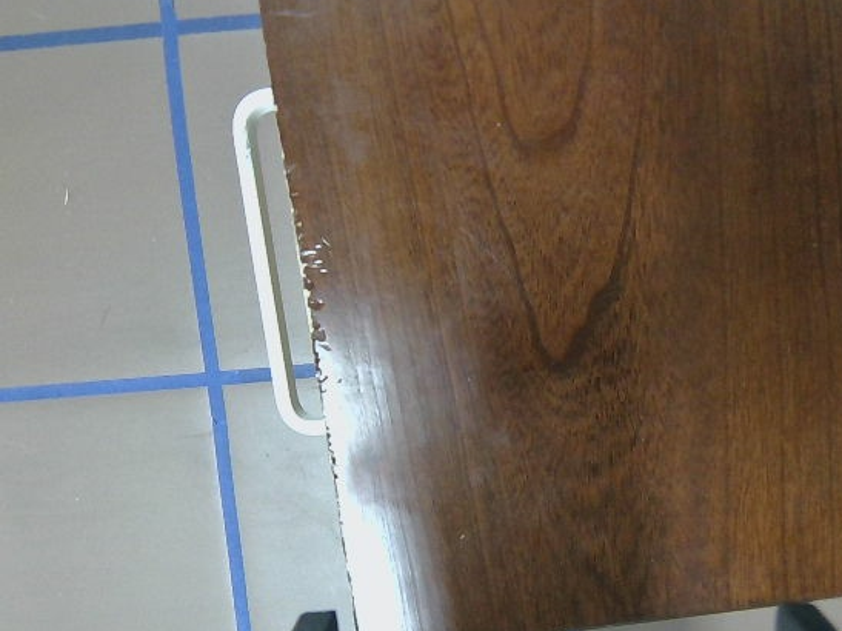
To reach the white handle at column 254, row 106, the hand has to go left.
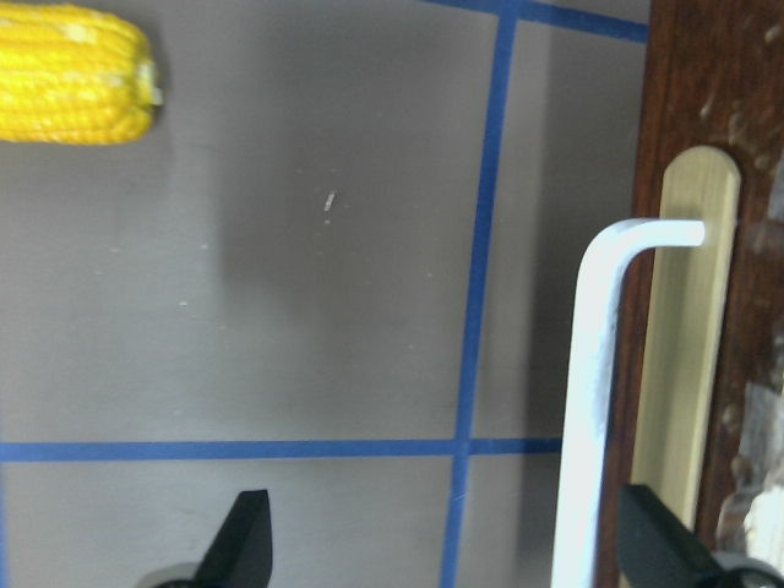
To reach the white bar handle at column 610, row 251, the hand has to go right.
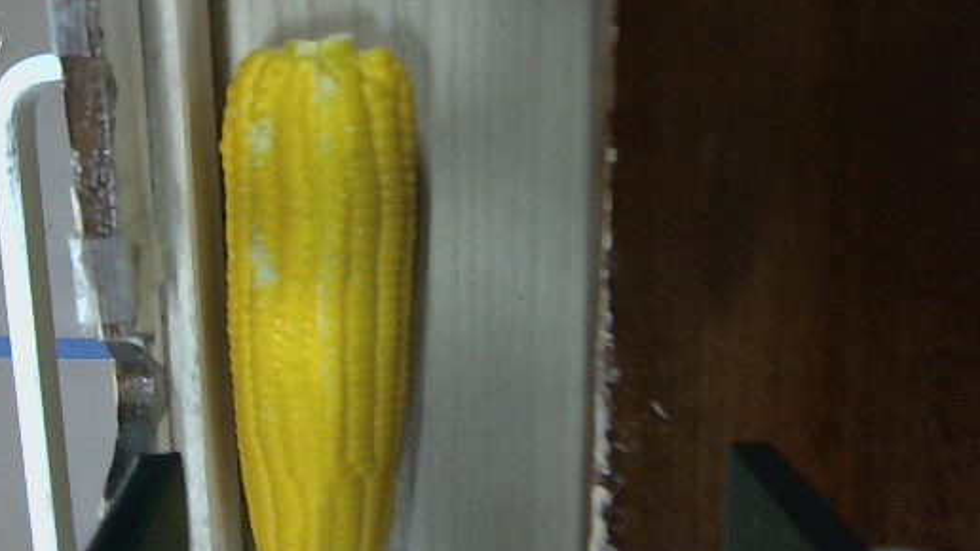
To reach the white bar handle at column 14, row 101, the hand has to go left.
